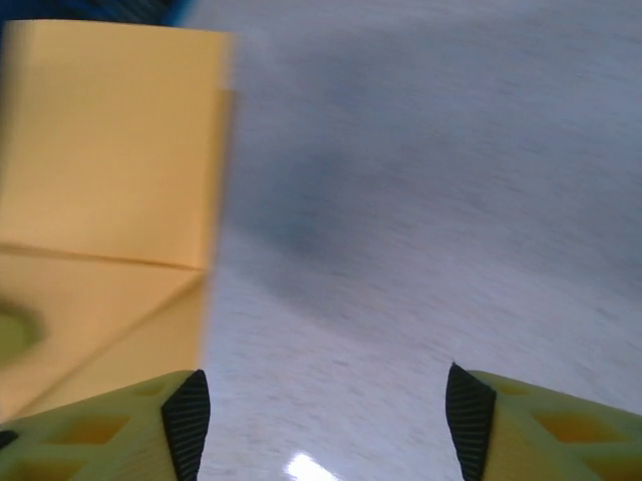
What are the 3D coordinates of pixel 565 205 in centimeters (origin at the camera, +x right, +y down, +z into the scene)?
(16.2, -2.6, 25.9)

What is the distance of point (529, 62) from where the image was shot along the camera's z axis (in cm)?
30.7

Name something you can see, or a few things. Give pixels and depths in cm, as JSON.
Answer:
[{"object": "paper", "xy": [111, 150], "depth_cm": 16.9}]

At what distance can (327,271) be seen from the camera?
0.345 meters

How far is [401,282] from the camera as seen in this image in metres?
0.304

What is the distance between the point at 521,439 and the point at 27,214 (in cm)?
20.1

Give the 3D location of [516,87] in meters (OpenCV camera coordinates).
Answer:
(0.152, -0.124, 0.306)

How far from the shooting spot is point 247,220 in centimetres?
42.2

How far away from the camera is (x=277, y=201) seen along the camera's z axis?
40.7 centimetres

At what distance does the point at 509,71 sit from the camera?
314mm

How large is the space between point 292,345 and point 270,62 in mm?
359

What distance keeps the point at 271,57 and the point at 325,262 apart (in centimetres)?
30.4

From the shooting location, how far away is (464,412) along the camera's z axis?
0.273 feet

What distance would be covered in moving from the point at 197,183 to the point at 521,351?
0.216 m

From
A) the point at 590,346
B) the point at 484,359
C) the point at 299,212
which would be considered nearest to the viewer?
the point at 590,346

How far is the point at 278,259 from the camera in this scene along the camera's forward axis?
380mm

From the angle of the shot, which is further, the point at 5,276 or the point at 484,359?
the point at 484,359

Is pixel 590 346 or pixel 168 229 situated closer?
pixel 168 229
